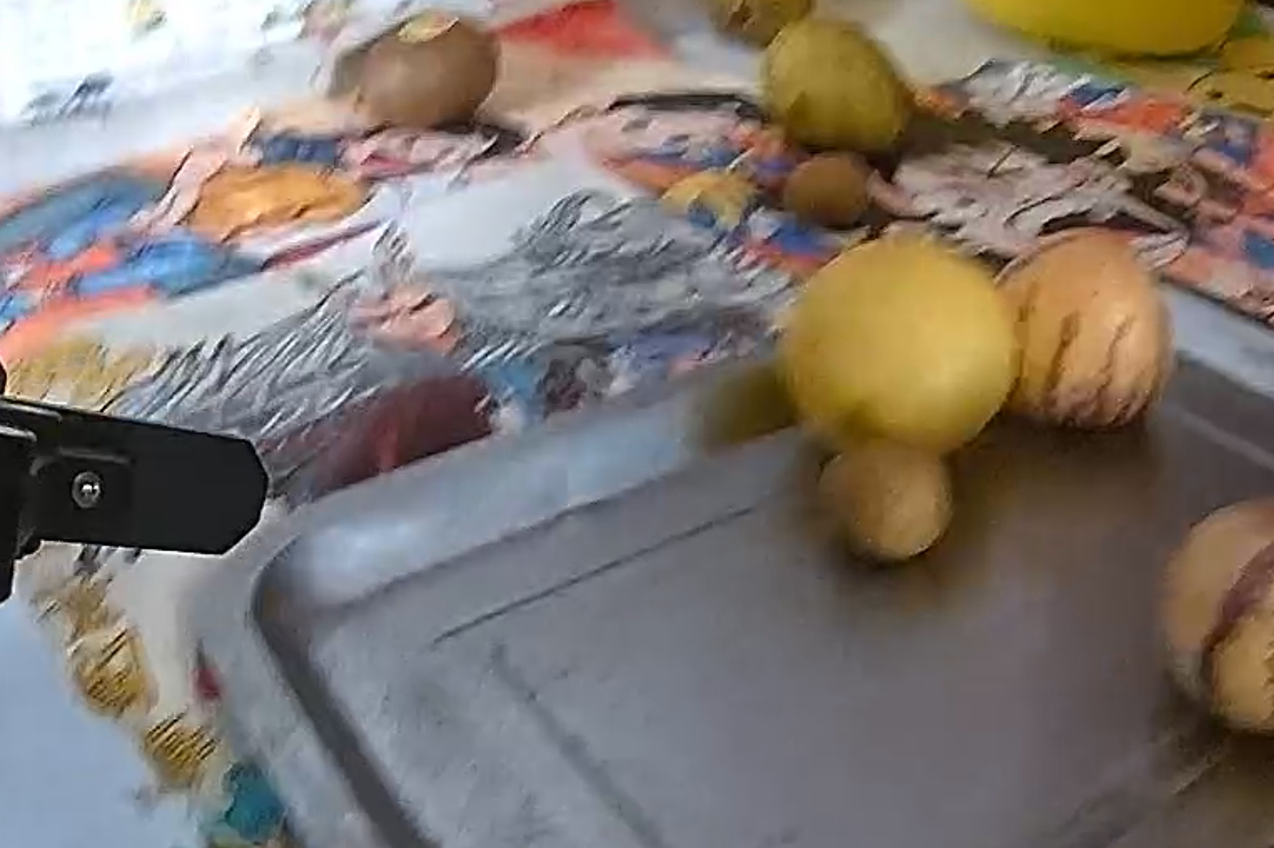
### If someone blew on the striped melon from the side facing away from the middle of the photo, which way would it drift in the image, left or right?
left

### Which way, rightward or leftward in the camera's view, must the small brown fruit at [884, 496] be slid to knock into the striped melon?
rightward

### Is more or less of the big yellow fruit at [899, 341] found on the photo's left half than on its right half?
less

